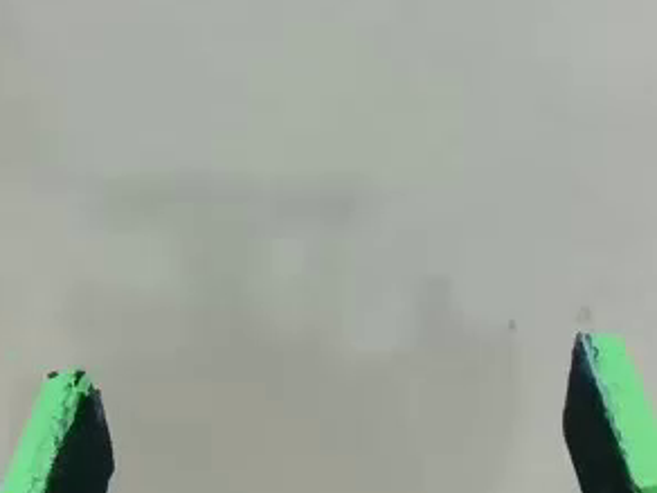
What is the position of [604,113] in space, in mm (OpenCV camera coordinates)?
(100, -46, 280)

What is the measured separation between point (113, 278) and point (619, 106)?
0.609 ft

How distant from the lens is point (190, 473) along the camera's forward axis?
9.49 inches

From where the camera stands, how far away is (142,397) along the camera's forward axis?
240mm

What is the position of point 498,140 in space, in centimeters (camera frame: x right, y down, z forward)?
(5.8, -3.5, 27.0)

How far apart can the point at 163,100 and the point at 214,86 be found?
0.017 m

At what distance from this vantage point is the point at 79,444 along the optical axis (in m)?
0.120

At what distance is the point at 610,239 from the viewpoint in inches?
10.89

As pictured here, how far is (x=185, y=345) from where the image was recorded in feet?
0.800

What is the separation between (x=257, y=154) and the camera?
253 millimetres

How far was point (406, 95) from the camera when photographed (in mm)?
264

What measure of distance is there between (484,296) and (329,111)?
78mm

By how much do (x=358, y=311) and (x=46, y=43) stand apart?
0.130m

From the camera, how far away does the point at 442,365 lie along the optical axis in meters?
0.260

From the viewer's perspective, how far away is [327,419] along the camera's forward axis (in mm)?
251

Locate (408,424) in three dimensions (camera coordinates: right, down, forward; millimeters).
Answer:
(26, 57, 256)

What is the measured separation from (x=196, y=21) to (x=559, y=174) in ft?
0.435

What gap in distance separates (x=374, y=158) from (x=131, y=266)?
0.275 feet
